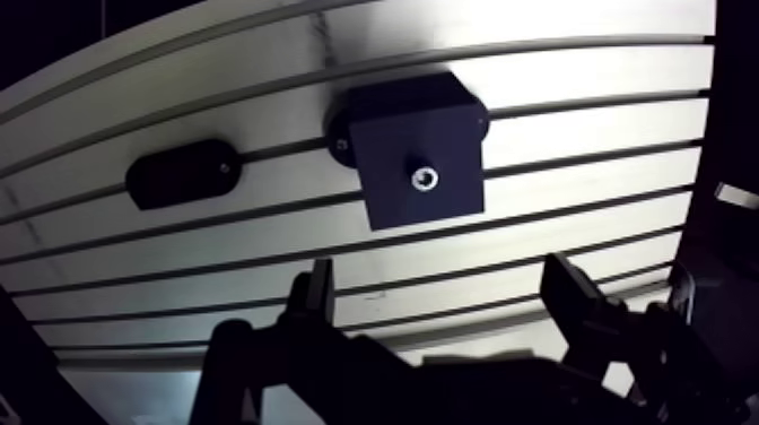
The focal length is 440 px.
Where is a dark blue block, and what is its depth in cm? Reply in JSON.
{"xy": [418, 147], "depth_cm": 24.5}
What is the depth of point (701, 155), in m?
0.353
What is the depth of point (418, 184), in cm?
25.0
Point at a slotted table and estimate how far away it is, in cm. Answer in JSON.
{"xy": [586, 123], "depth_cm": 30.9}
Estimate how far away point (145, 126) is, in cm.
30.8
